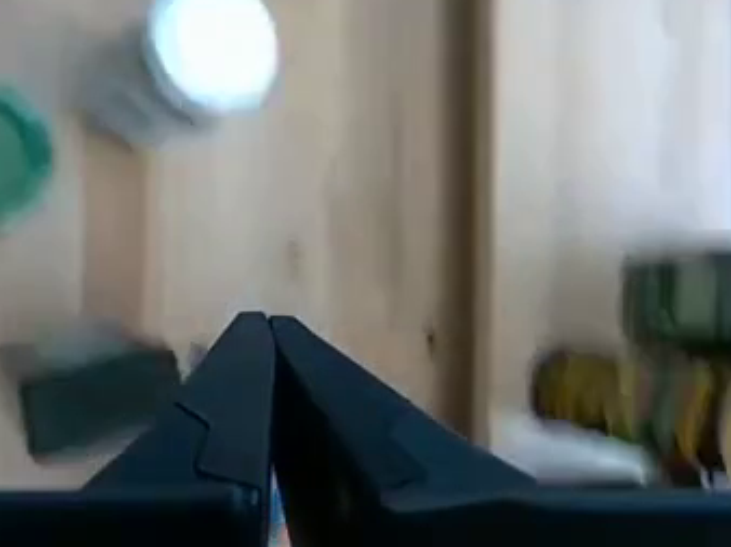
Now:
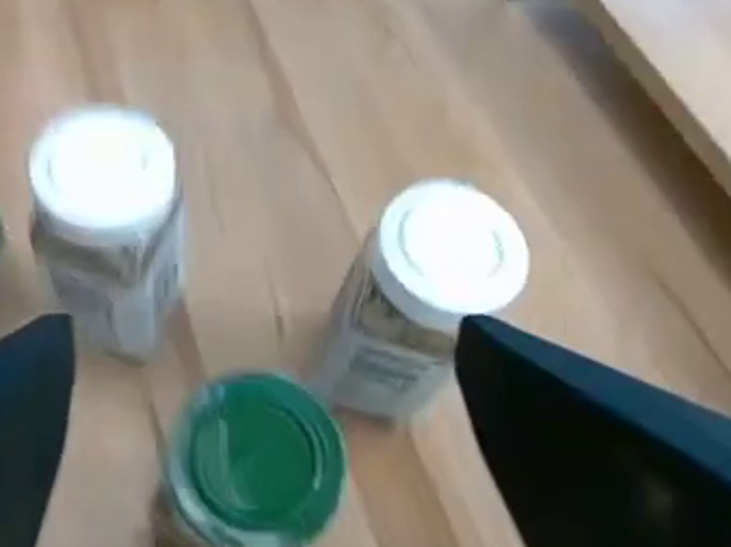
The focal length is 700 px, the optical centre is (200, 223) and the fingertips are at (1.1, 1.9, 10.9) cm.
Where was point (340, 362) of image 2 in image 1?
[103, 93]
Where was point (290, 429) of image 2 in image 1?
[17, 141]
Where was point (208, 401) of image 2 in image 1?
out of view
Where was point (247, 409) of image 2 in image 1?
out of view
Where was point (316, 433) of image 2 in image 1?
[38, 138]
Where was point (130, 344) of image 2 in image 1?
out of view
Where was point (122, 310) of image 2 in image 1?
out of view
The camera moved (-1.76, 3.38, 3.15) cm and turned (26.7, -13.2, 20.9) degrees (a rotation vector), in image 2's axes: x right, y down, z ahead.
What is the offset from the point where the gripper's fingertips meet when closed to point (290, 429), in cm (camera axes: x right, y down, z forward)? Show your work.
In image 1: (17, 141)
Lens distortion: small
With the camera's turn undone = (17, 141) rotated by (-26.7, 13.2, -20.9) degrees = (219, 515)
Disparity in y = 515 − 429 = 86 px
Pixels from centre = 515 − 223 = 292 px
Depth = (focal length × move down − pixels from centre × move ahead) / disparity = (700 × 3.38 − 292 × 3.15) / 86 = (2366 − 919.8) / 86 = 1446.2 / 86 = 16.8 cm
Right of the camera = (x − centre x) × depth / focal length = (290 − 200) × 16.8 / 700 = 2.2 cm
Down from the camera = (y − centre y) × depth / focal length = (429 − 223) × 16.8 / 700 = 4.9 cm
Offset = (right, down, depth) − fingertips = (2.2, 4.9, 16.8) − (1.1, 1.9, 10.9) = (1.1, 3.0, 5.9) cm
Between the fingers? no
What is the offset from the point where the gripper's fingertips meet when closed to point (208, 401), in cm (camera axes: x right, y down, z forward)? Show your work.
In image 1: out of view, so can't triangulate
Depth by eye ≈ 17.7 cm
Right of the camera = (x − centre x) × depth / focal length = (208 − 200) × 17.7 / 700 = 0.2 cm
Down from the camera = (y − centre y) × depth / focal length = (401 − 223) × 17.7 / 700 = 4.5 cm
Offset = (right, down, depth) − fingertips = (0.2, 4.5, 17.7) − (1.1, 1.9, 10.9) = (-0.9, 2.6, 6.8) cm
Between the fingers? no
